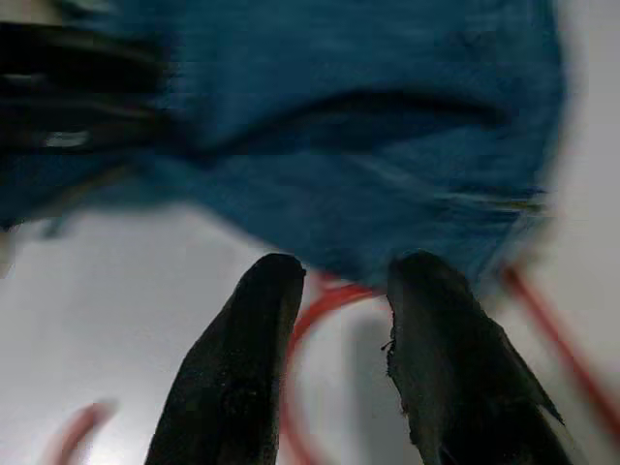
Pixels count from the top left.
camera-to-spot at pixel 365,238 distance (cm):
15
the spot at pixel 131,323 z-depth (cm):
15
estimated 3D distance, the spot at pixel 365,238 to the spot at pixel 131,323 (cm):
10
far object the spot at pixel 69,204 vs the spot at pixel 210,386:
spot at pixel 69,204
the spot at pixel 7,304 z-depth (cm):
16
